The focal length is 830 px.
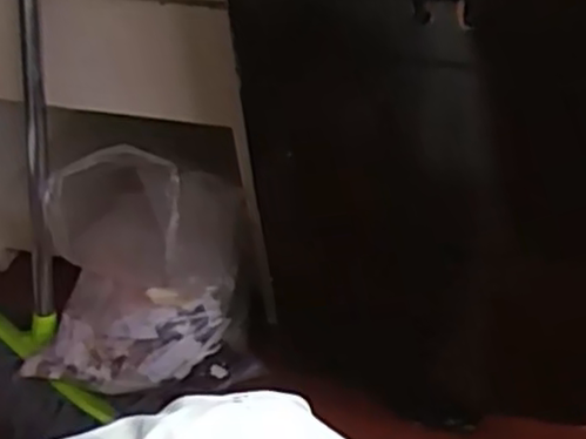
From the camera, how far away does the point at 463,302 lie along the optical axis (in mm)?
911

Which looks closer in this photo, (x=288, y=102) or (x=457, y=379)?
(x=288, y=102)

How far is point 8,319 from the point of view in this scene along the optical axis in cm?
119.5

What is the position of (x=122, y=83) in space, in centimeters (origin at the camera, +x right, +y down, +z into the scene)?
(-20.5, -16.4, 100.9)

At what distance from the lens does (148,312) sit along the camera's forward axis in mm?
1033

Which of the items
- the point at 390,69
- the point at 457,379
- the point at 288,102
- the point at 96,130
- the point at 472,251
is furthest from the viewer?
the point at 96,130

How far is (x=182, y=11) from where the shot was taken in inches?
35.83

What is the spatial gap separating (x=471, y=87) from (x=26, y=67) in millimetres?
561

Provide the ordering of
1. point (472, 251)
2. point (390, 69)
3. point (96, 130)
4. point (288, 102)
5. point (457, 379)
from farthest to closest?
point (96, 130), point (457, 379), point (472, 251), point (288, 102), point (390, 69)

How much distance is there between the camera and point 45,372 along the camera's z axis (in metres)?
1.07

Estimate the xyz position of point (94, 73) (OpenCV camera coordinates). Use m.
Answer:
(-0.241, -0.177, 1.015)

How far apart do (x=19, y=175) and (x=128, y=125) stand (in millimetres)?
243

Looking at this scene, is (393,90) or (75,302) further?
(75,302)

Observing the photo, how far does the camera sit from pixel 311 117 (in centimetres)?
75.0

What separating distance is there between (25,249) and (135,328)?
0.38 meters

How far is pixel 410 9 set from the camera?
0.61m

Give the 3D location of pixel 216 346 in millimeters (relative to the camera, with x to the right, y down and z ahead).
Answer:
(-96, 161, 1050)

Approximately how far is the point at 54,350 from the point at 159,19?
455 mm

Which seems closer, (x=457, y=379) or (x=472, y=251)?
(x=472, y=251)

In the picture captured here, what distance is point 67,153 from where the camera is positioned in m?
1.12

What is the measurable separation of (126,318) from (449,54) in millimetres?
581

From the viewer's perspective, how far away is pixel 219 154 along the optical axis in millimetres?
1039

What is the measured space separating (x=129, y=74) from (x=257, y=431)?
1.953 ft
